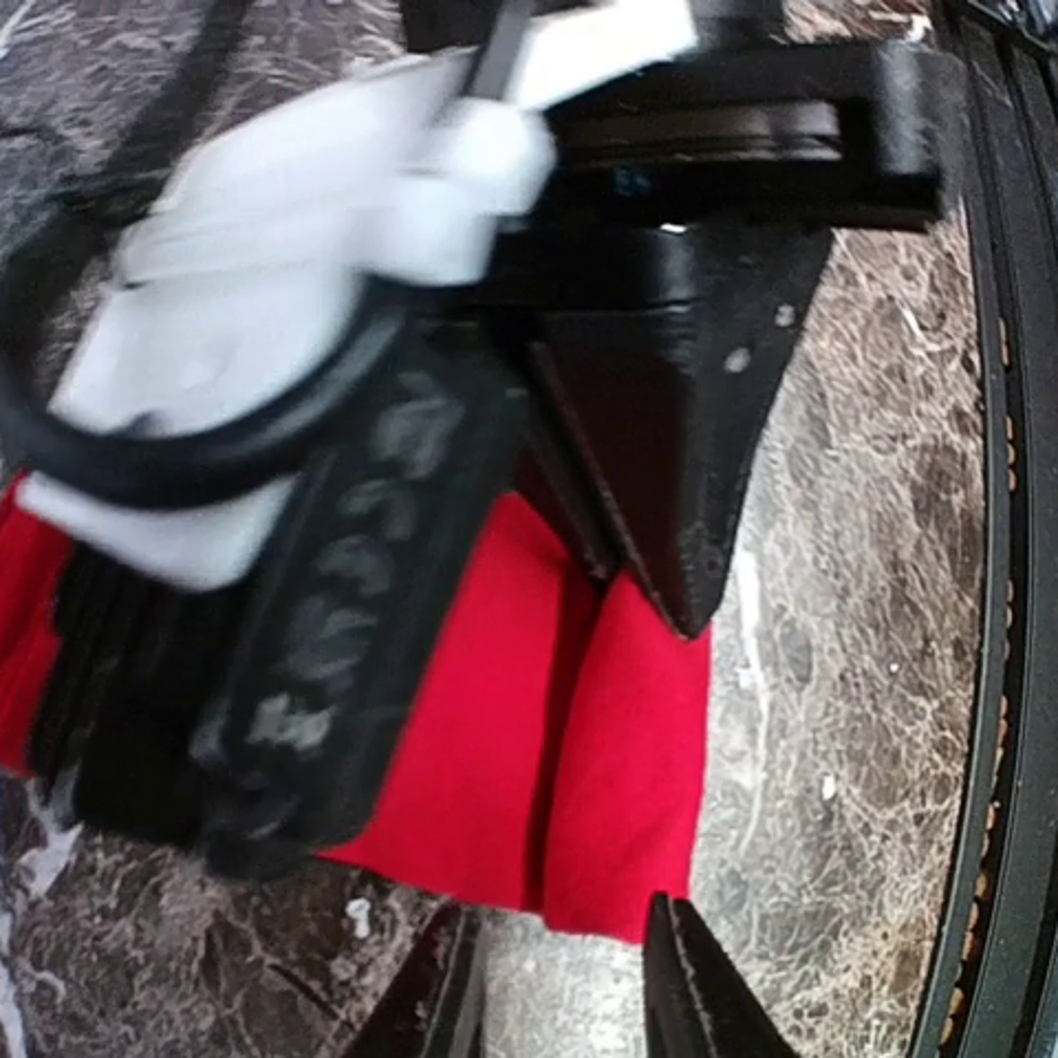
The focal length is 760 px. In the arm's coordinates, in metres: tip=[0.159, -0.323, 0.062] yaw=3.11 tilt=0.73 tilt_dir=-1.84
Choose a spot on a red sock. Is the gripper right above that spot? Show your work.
Red sock: pixel (567, 772)
Spot straight below the gripper: (511, 875)
Gap right in the image ≈ 0.008 m
Gap up in the image ≈ 0.020 m
Image right, in the arm's axes = (cos(yaw), sin(yaw)) = (cos(3.11), sin(3.11)) = (-1.000, 0.032)
Image up, in the arm's axes = (-sin(yaw), cos(yaw)) = (-0.032, -1.000)
Move = gap right × image right + gap up × image up = 0.008 × (-1.000, 0.032) + 0.020 × (-0.032, -1.000) = (-0.009, -0.020) m
Target = tip + move = (0.159, -0.323) + (-0.009, -0.020) = (0.150, -0.343) m
Length of the move = √((-0.009)² + (-0.020)²) = 0.022 m
Lined up (within 0.02 m)? 0.022 ≥ 0.02, so no
